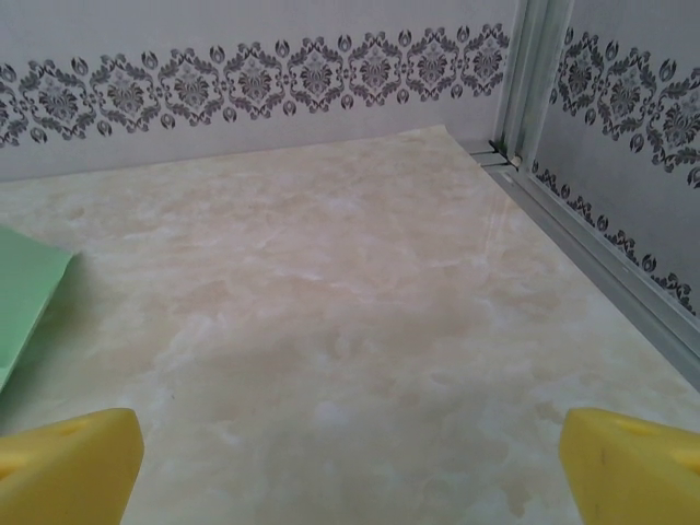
Can you tell me the distance from the gripper's fingers to the green paper at x=30, y=284 in millimetres? No need to be exact.
271 mm

